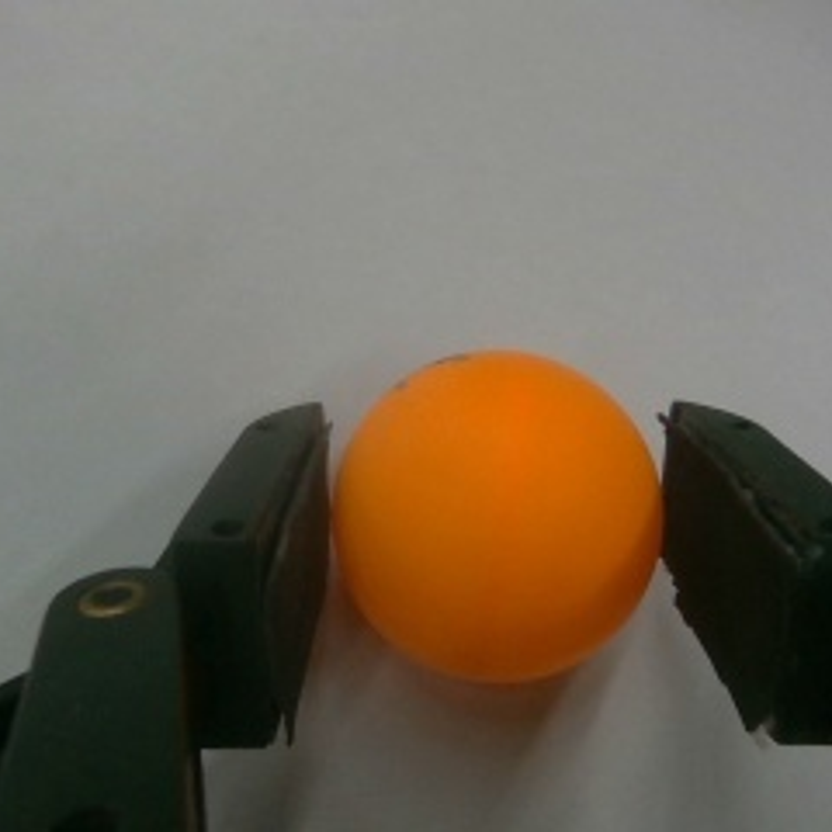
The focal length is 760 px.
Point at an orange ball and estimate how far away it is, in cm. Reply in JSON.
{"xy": [497, 507], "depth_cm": 7.0}
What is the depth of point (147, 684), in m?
0.053
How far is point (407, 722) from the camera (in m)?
0.102
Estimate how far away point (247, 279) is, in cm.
13.4
